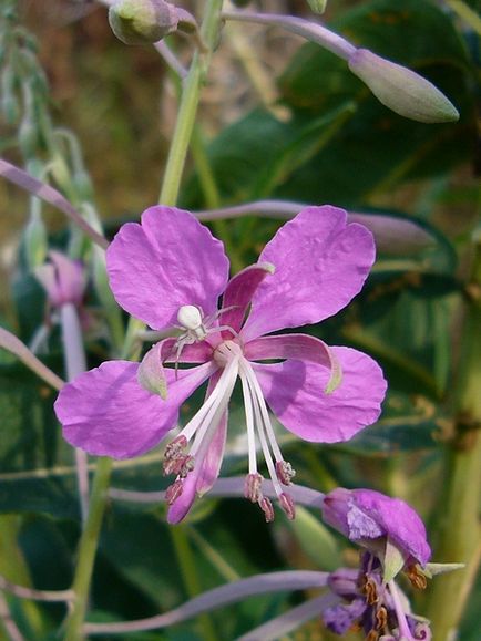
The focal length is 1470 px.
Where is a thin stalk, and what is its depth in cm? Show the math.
Pixel: (132, 328)
Edges: (70, 638), (212, 0)
Size in the image = √((212 − 70)² + (638 − 0)²) = 654 px
True size ≈ 5.9 cm
Depth = focal length × true size ÷ size in the image = 1470 × 5.9 ÷ 654 = 13.3 cm
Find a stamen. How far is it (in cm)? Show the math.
Pixel: (261, 427)
Edges: (243, 359), (278, 495)
Size in the image = √((278 − 243)² + (495 − 359)²) = 140 px
True size ≈ 1.2 cm
Depth = focal length × true size ÷ size in the image = 1470 × 1.2 ÷ 140 = 12.6 cm
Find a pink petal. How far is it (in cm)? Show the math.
Pixel: (122, 409)
Edges: (60, 422), (214, 370)
Size in the image = √((214 − 60)² + (422 − 370)²) = 163 px
True size ≈ 1.4 cm
Depth = focal length × true size ÷ size in the image = 1470 × 1.4 ÷ 163 = 12.6 cm
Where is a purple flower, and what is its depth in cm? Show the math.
Pixel: (228, 350)
Edges: (75, 445), (372, 252)
Size in the image = √((372 − 75)² + (445 − 252)²) = 354 px
True size ≈ 3.0 cm
Depth = focal length × true size ÷ size in the image = 1470 × 3.0 ÷ 354 = 12.5 cm
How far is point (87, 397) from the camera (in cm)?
12.1
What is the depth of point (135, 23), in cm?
12.2
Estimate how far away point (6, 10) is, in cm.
15.7
